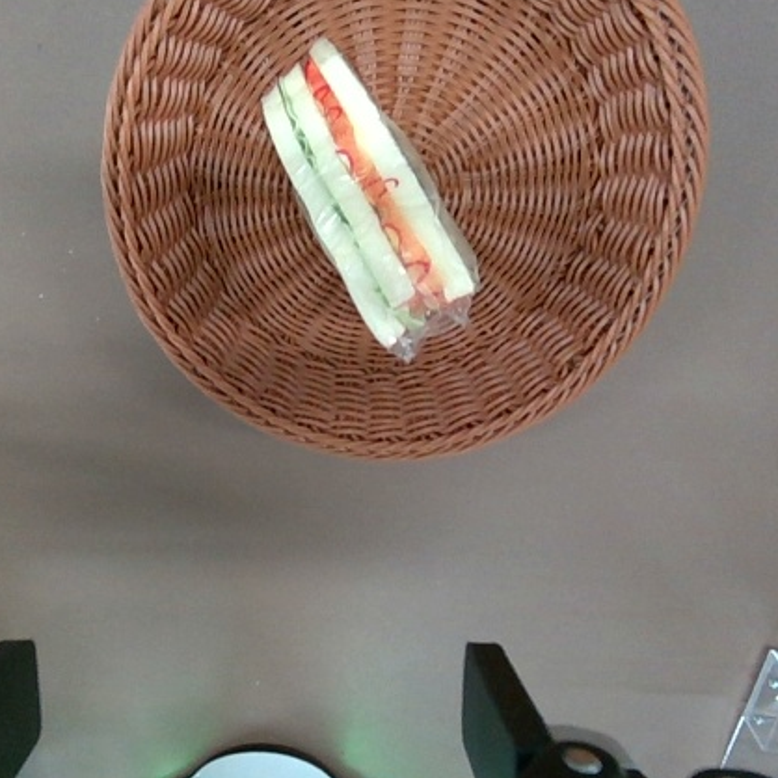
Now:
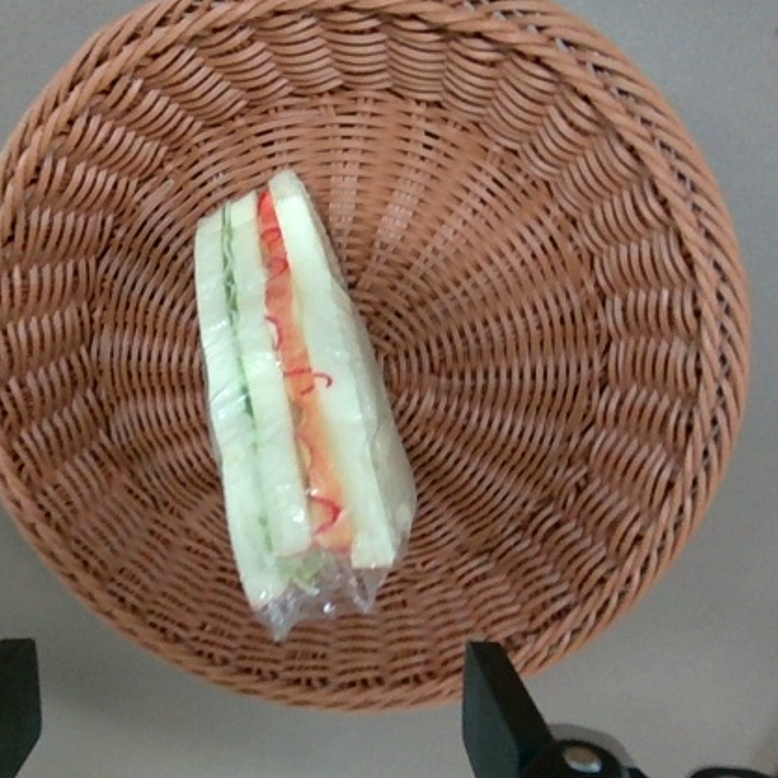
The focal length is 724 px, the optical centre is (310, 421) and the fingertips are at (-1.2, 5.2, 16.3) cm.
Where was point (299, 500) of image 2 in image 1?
[399, 264]
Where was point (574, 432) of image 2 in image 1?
[585, 189]
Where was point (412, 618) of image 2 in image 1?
[493, 371]
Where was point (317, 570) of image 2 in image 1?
[424, 309]
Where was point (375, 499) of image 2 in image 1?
[451, 251]
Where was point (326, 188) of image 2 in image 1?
[351, 46]
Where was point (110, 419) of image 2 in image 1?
[226, 281]
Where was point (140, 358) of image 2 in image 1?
[238, 224]
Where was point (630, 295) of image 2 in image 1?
[604, 62]
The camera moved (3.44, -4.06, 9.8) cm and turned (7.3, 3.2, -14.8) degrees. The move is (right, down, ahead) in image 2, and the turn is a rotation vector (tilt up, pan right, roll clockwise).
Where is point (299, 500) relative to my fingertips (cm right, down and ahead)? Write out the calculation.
Same point in image 1: (399, 264)
Lens distortion: small
Corrected for the turn = (399, 264) rotated by (-7.3, -3.2, 14.8) degrees = (382, 380)
Parallax in y = 380 − 500 = -120 px
Pixels from centre = 380 − 421 = -41 px
Depth = (focal length × move down − pixels from centre × move ahead) ÷ parallax = (724 × (-4.06) − (-41) × 9.8) ÷ (-120) = (-2939.44 − (-401.8)) ÷ (-120) = -2537.64 ÷ (-120) = 21.1 cm
Right of the camera = (x − centre x) × depth ÷ focal length = (299 − 310) × 21.1 ÷ 724 = -0.3 cm
Down from the camera = (y − centre y) × depth ÷ focal length = (500 − 421) × 21.1 ÷ 724 = 2.3 cm
Offset = (right, down, depth) − fingertips = (-0.3, 2.3, 21.1) − (-1.2, 5.2, 16.3) = (0.9, -2.9, 4.8) cm
Between the fingers? no
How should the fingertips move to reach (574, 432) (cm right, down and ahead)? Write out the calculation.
Same point in image 1: (585, 189)
Lens distortion: small
Corrected for the turn = (585, 189) rotated by (-7.3, -3.2, 14.8) degrees = (570, 358)
Parallax in y = 358 − 432 = -74 px
Pixels from centre = 358 − 421 = -63 px
Depth = (focal length × move down − pixels from centre × move ahead) ÷ parallax = (724 × (-4.06) − (-63) × 9.8) ÷ (-74) = (-2939.44 − (-617.4)) ÷ (-74) = -2322.04 ÷ (-74) = 31.4 cm
Right of the camera = (x − centre x) × depth ÷ focal length = (574 − 310) × 31.4 ÷ 724 = 11.4 cm
Down from the camera = (y − centre y) × depth ÷ focal length = (432 − 421) × 31.4 ÷ 724 = 0.5 cm
Offset = (right, down, depth) − fingertips = (11.4, 0.5, 31.4) − (-1.2, 5.2, 16.3) = (12.6, -4.7, 15.1) cm
Between the fingers? no
